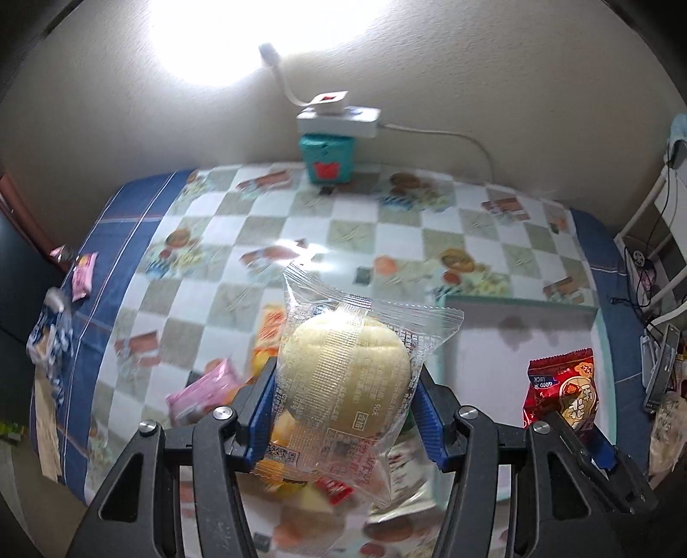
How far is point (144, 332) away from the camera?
0.290 m

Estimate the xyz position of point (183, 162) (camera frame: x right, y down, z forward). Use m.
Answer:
(-0.346, -0.288, 0.445)

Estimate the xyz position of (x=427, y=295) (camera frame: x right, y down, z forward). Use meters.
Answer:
(0.104, 0.001, 0.312)

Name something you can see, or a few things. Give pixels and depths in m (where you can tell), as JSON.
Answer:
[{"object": "teal box", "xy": [329, 159], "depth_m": 0.361}, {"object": "clear wrapper", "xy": [344, 374]}, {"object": "red packet", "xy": [563, 389]}]

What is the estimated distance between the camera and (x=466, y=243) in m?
0.350

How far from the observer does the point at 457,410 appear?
7.7 centimetres

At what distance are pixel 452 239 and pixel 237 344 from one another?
320mm

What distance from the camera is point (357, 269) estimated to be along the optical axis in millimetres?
330

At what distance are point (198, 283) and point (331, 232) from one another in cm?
20.0

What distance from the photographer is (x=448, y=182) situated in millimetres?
409

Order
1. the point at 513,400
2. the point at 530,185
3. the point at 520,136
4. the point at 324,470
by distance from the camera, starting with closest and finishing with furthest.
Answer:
the point at 324,470 < the point at 513,400 < the point at 520,136 < the point at 530,185

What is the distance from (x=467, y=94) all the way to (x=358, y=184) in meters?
0.246

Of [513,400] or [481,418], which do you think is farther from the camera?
[513,400]

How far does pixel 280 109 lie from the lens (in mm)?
354

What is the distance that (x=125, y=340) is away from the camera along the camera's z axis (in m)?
0.283

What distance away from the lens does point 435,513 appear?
0.191 meters

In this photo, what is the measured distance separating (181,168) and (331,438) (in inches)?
23.96

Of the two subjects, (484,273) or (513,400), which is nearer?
(513,400)
